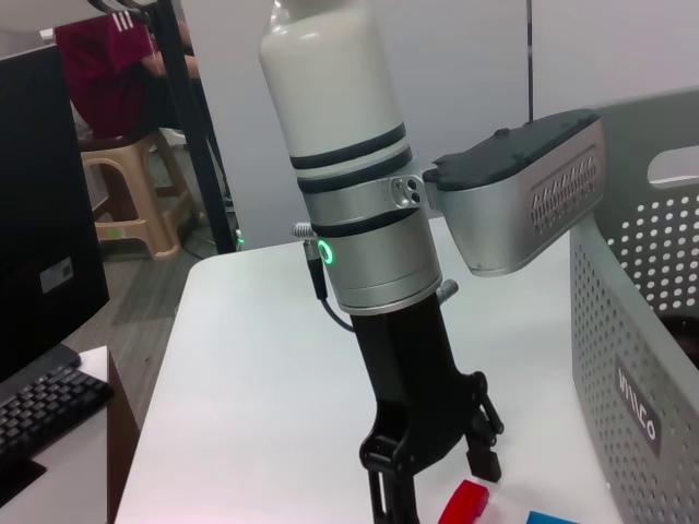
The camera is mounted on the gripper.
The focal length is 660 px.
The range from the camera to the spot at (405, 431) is 32.2cm.
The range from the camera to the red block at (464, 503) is 38.6cm.
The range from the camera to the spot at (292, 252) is 72.3cm.
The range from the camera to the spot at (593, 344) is 37.9cm.
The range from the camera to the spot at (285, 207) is 83.6cm.
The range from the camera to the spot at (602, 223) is 44.5cm.
